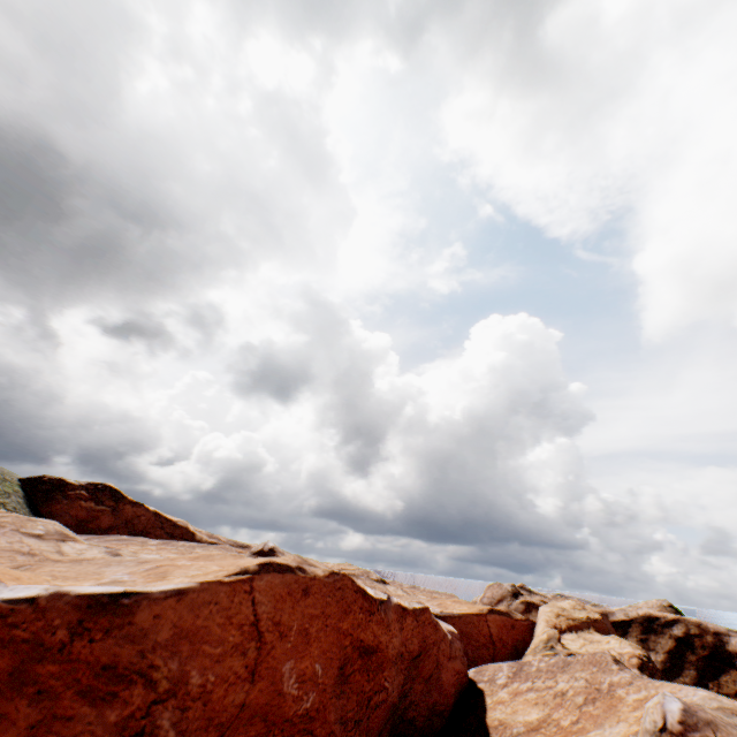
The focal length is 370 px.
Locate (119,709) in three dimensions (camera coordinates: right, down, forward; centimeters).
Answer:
(-648, 887, 958)

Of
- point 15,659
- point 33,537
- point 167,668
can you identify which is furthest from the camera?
point 33,537

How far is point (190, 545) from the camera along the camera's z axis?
3822 cm

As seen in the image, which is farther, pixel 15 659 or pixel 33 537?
pixel 33 537

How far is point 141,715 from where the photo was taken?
9875 mm

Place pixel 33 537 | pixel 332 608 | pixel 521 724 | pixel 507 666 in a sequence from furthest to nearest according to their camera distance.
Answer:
1. pixel 507 666
2. pixel 521 724
3. pixel 33 537
4. pixel 332 608

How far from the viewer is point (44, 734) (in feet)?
29.8

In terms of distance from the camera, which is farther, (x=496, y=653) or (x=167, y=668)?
(x=496, y=653)

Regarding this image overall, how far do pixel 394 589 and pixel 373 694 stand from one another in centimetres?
3385

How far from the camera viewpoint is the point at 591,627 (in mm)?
36625

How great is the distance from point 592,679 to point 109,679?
23.6 meters

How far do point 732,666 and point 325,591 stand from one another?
146 ft

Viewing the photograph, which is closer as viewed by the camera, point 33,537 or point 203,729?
point 203,729

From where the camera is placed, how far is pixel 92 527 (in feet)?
154

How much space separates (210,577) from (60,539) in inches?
496

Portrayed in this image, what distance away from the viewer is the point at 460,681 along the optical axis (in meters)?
23.2

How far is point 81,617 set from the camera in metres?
9.47

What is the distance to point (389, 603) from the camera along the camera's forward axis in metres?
18.8

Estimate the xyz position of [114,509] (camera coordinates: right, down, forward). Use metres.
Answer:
(-33.79, 18.77, 49.03)

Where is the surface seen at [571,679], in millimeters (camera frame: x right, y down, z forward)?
(11522, 17659, 20891)

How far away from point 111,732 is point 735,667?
5089 centimetres

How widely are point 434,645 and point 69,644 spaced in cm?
1979

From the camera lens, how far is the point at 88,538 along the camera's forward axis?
35.6 m
